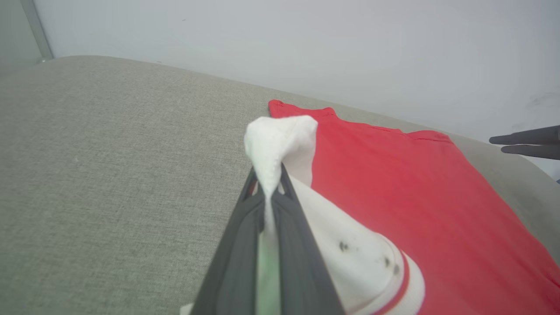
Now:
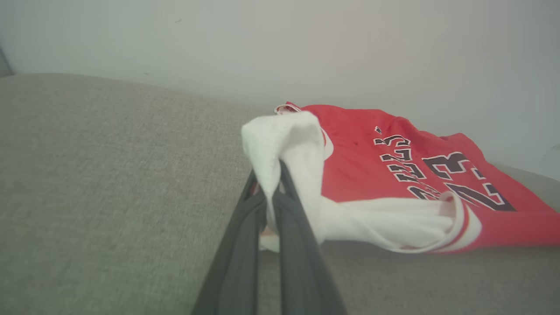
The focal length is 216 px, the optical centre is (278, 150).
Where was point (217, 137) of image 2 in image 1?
[186, 89]
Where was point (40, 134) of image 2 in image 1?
[60, 85]
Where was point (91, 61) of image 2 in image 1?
[84, 50]
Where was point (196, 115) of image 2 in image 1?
[172, 78]
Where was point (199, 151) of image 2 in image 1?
[173, 96]
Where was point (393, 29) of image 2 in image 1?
[330, 15]
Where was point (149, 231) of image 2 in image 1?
[139, 130]
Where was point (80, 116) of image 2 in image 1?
[87, 76]
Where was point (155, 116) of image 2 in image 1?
[141, 77]
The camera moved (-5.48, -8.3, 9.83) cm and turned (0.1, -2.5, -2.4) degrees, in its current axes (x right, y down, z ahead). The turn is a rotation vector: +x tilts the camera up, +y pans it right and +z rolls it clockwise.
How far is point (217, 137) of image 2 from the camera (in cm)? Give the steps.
In image 1: (186, 89)
Lens distortion: small
Corrected for the turn = (186, 89) rotated by (-0.1, 2.5, 2.4) degrees = (200, 87)
Disparity in y = 87 - 137 = -50 px
Pixels from centre = 87 - 150 = -63 px
Depth = (focal length * move down - pixels from centre * move ahead) / disparity = (216 * (-8.3) - (-63) * 9.83) / (-50) = (-1792.8 - (-619.29)) / (-50) = -1173.51 / (-50) = 23.5 cm
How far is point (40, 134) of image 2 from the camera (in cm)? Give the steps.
In image 1: (60, 85)
Lens distortion: too large to triangulate
Depth by eye ≈ 18.5 cm
